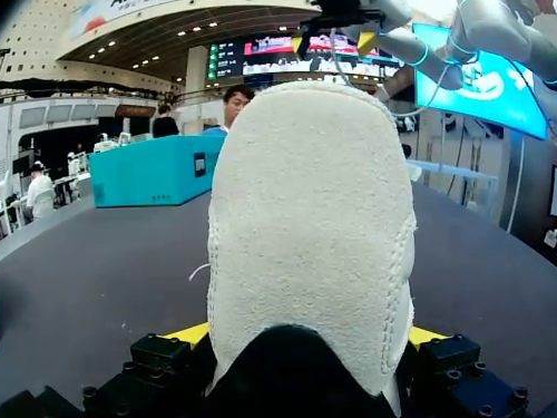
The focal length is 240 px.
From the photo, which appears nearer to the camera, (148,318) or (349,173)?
(349,173)

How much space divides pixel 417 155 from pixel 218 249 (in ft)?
17.179

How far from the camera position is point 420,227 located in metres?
0.309

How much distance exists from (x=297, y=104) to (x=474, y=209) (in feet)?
10.425

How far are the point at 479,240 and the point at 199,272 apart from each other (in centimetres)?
37.8

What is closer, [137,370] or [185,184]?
[137,370]

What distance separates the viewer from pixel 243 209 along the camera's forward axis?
0.205 ft

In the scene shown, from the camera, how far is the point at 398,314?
0.054 metres

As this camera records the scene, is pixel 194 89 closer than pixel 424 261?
No

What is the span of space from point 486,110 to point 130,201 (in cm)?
182.5

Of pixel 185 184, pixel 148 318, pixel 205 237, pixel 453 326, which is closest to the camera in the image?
pixel 453 326

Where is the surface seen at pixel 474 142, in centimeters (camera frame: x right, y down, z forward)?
(299.2, -118.2, 265.4)

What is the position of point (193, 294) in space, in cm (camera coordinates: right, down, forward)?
(-7.0, 6.6, 17.1)

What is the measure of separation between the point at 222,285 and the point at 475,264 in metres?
0.273

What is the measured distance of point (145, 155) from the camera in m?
0.426

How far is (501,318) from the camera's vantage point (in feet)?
0.351

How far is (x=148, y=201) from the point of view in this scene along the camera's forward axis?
1.493 ft

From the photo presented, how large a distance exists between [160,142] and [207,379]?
0.445 meters

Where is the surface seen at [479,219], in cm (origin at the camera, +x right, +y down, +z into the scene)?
(40.9, 0.7, 35.4)

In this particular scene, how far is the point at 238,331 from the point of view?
0.059m

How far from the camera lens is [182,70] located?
6.294 m

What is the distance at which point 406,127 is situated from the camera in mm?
2493

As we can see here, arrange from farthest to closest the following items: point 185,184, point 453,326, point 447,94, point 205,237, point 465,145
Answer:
point 465,145, point 447,94, point 185,184, point 205,237, point 453,326
